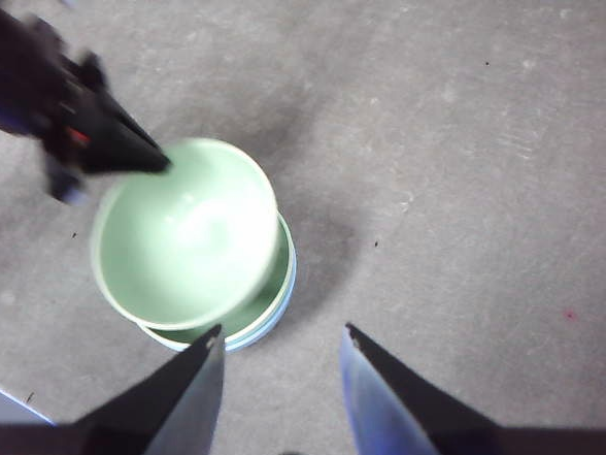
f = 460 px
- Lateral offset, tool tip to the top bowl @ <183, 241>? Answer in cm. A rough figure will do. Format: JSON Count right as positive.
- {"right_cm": -8}
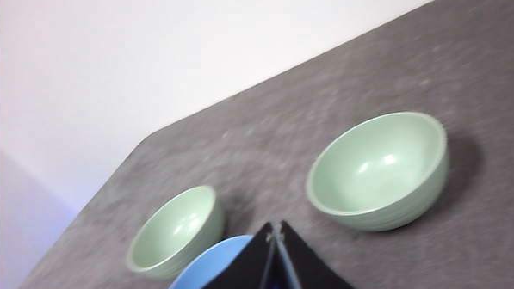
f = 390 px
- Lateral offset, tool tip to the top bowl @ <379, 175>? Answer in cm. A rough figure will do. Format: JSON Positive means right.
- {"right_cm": 11}
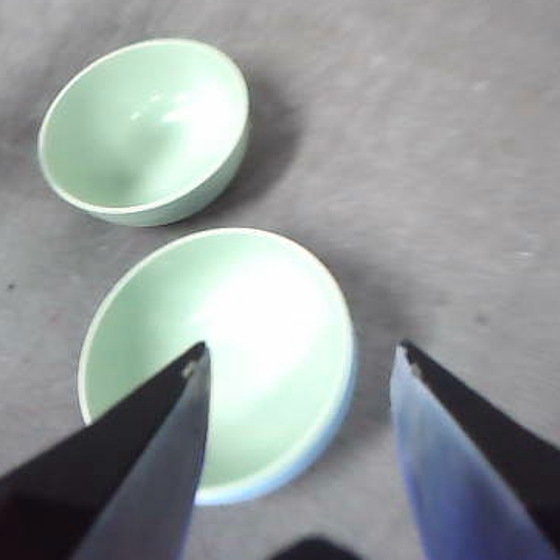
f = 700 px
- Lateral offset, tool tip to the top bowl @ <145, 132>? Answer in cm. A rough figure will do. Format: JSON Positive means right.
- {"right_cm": -11}
